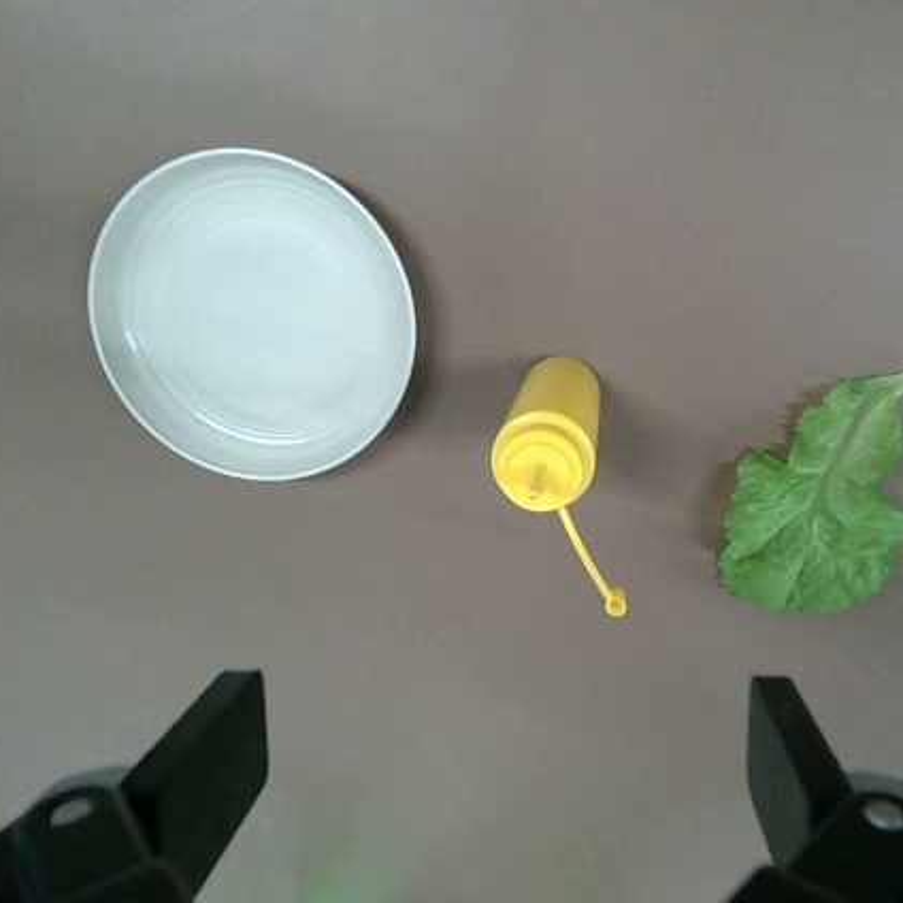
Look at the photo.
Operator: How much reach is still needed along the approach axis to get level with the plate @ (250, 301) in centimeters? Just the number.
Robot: 35.2
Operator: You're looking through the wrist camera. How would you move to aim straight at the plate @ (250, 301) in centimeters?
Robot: 18.1 left; 7.7 up
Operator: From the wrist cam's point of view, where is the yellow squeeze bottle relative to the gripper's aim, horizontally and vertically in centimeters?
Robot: 0.3 right; 1.9 up
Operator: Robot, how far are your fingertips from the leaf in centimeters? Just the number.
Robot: 37.4
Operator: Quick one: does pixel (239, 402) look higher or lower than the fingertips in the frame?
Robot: higher
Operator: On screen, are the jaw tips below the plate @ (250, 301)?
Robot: yes
